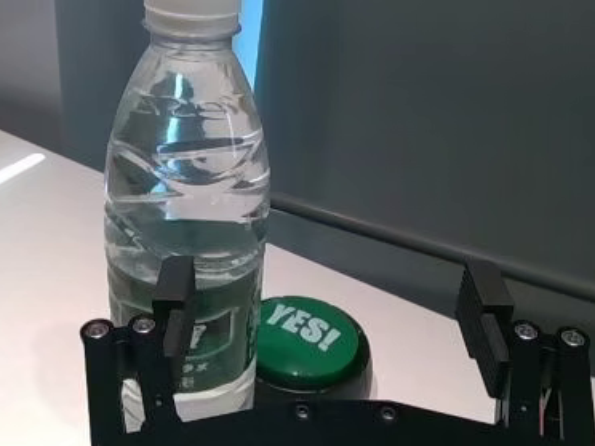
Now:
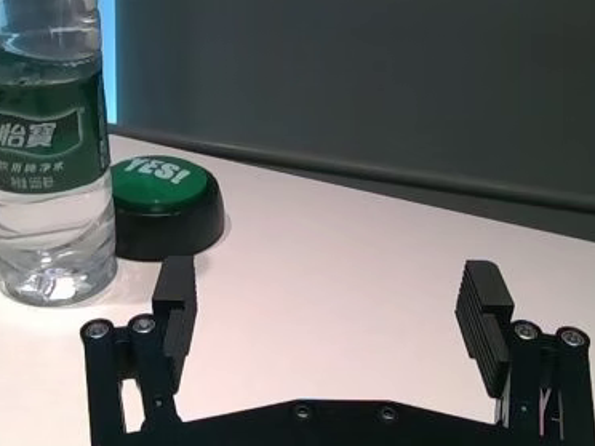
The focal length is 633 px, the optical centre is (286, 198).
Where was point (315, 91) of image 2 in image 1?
[463, 162]
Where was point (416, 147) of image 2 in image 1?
[571, 235]
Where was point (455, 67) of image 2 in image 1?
out of view
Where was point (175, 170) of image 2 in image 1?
[323, 329]
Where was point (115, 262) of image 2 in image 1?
hidden
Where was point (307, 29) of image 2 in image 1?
[463, 96]
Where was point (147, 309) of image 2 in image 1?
out of view
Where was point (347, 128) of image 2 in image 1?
[494, 204]
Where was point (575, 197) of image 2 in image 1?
out of view
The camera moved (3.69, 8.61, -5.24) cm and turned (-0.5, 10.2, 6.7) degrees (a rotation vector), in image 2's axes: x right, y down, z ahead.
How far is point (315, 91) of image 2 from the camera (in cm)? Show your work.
Match in image 1: (463, 162)
Lens distortion: small
Without the rotation = (463, 162) rotated by (0.5, -10.2, -6.7) degrees = (341, 144)
Disparity in y = 144 - 91 = 53 px
Pixels from centre = 144 - 198 = -54 px
Depth = (focal length * move down - pixels from centre * move ahead) / disparity = (633 * 8.61 - (-54) * (-5.24)) / 53 = (5450.13 - 282.96) / 53 = 5167.17 / 53 = 97.5 cm
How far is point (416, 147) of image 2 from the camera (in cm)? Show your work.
Match in image 1: (571, 235)
Lens distortion: small
Without the rotation = (571, 235) rotated by (0.5, -10.2, -6.7) degrees = (446, 202)
Disparity in y = 202 - 147 = 55 px
Pixels from centre = 202 - 198 = 4 px
Depth = (focal length * move down - pixels from centre * move ahead) / disparity = (633 * 8.61 - 4 * (-5.24)) / 55 = (5450.13 - (-20.96)) / 55 = 5471.09 / 55 = 99.5 cm
